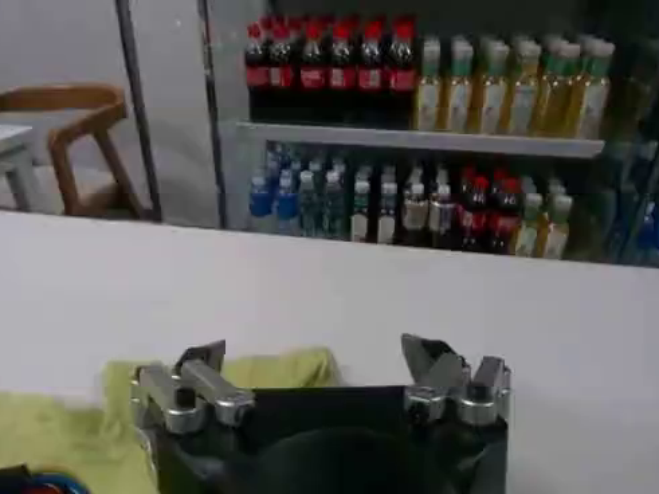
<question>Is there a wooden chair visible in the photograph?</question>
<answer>Yes, a wooden chair is visible.</answer>
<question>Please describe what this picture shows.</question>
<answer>A robotic gripper is positioned over a white surface with a yellow-green cloth on it, in front of shelves stocked with bottled drinks.</answer>
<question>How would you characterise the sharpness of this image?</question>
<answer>Soft and somewhat blurry.</answer>
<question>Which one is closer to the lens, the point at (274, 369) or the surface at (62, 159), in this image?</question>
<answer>The point at (274, 369)</answer>
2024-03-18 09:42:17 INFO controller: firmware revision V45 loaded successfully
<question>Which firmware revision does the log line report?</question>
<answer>V45</answer>
